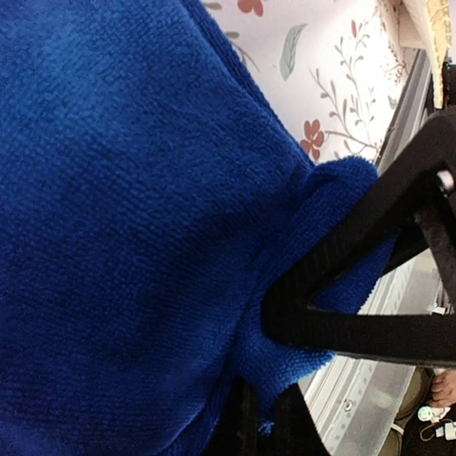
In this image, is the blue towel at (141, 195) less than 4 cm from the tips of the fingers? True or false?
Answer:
False.
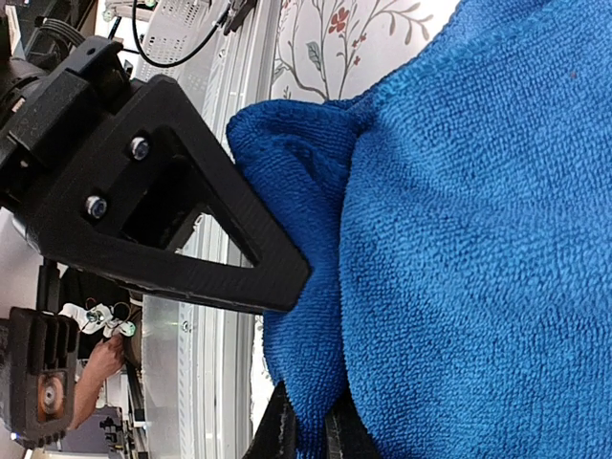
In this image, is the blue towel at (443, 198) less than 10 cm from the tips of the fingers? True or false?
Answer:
True.
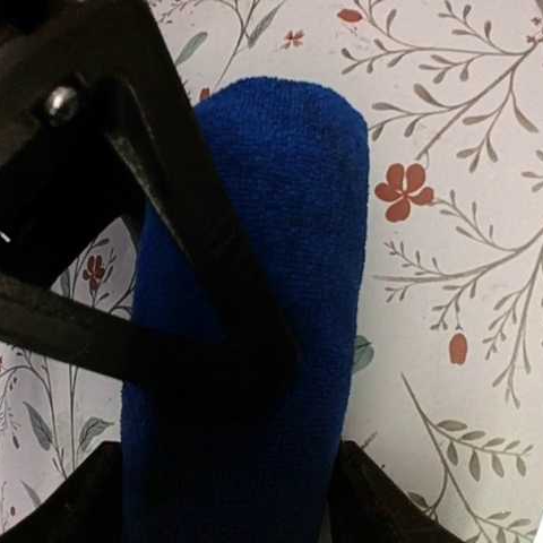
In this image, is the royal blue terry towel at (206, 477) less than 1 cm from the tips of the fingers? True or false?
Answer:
False.
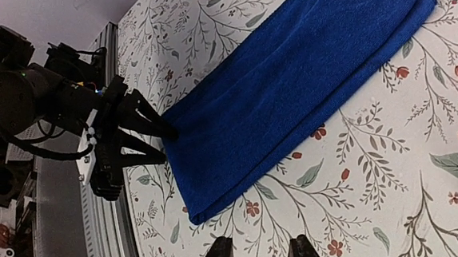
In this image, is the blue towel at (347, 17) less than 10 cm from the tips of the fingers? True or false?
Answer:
False.
